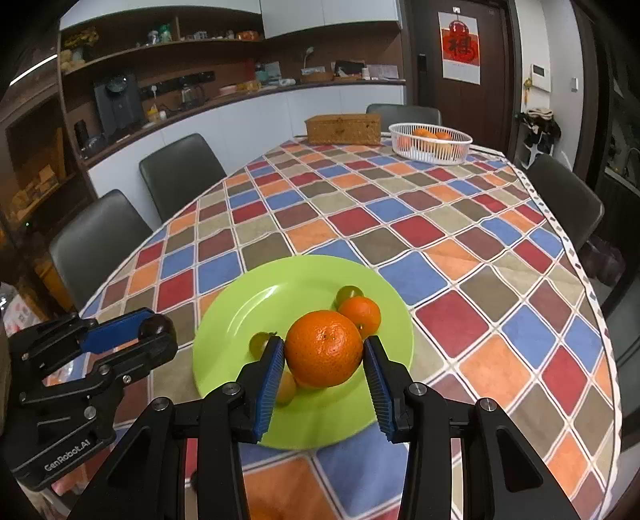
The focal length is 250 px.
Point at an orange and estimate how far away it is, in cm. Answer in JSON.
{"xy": [323, 343], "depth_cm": 10.9}
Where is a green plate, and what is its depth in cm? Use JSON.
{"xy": [267, 299], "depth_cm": 28.3}
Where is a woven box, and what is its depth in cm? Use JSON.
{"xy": [334, 129], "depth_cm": 73.2}
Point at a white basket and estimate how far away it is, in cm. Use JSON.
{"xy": [410, 147], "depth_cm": 60.4}
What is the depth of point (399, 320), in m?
0.229
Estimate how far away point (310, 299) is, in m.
0.276
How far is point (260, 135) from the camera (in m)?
1.429
